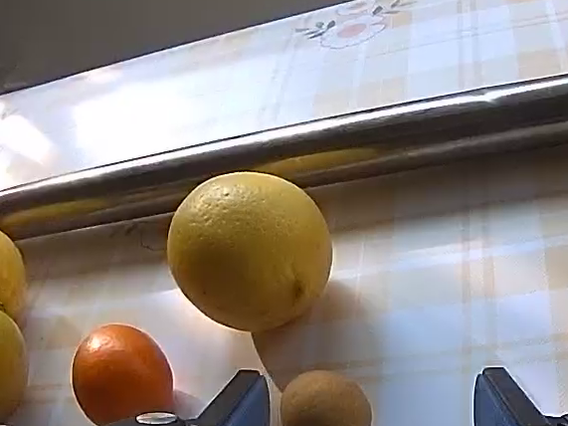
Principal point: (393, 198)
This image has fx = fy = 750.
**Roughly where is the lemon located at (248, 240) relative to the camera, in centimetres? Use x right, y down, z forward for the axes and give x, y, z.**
(-4.0, 0.9, 23.9)

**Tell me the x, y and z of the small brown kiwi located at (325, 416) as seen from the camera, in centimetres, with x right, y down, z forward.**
(-1.3, 6.0, 21.1)

